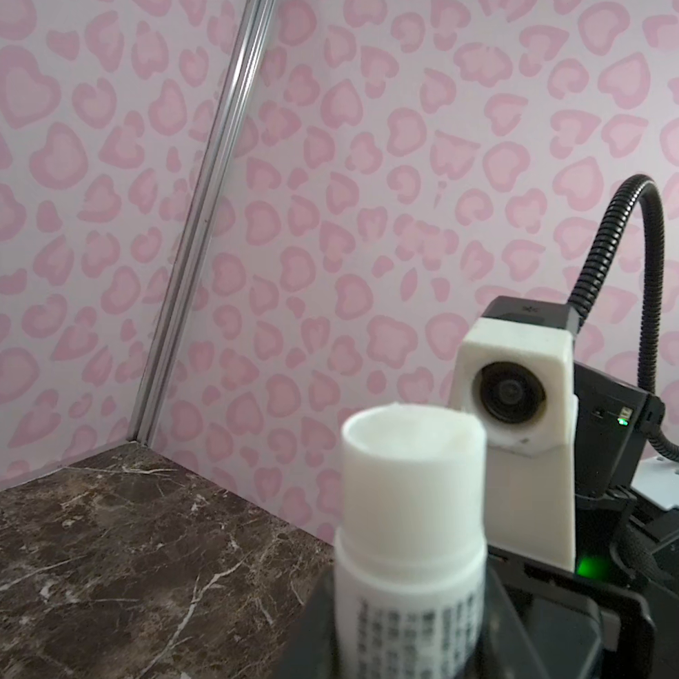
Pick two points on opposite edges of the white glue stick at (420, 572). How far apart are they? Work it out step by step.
Physical size ≈ 2.3 cm
Opposite edges: (334, 572), (484, 572)
Apparent size = 484 − 334 = 150 px
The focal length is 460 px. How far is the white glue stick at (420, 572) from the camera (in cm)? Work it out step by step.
Distance from the camera = focal length × physical size / apparent size = 460 × 2.3 / 150 = 7.1 cm
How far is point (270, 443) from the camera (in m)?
0.816
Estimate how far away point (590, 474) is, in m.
0.215
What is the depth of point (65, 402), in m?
0.681
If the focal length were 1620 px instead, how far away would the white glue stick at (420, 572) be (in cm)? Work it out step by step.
Distance from the camera = focal length × physical size / apparent size = 1620 × 2.3 / 150 = 24.8 cm
